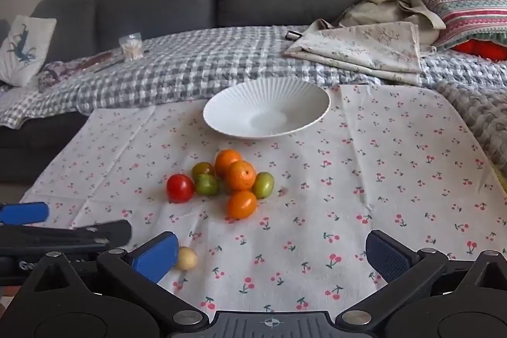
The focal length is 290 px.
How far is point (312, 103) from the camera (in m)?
0.496
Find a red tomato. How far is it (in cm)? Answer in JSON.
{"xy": [179, 189], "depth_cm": 35.1}
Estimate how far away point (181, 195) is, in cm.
35.3
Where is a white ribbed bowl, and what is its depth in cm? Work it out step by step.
Position in the image: (260, 109)
Endpoints: (203, 118), (329, 97)
Span in pixels = sqrt((329 - 203)**2 + (118 - 97)**2) = 128 px
Real span ~ 21.5 cm
Distance from the camera = focal length * real span / span in pixels = 290 * 21.5 / 128 = 48.7 cm
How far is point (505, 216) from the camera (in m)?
0.261
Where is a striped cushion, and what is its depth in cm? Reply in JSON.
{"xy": [472, 6], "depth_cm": 53.8}
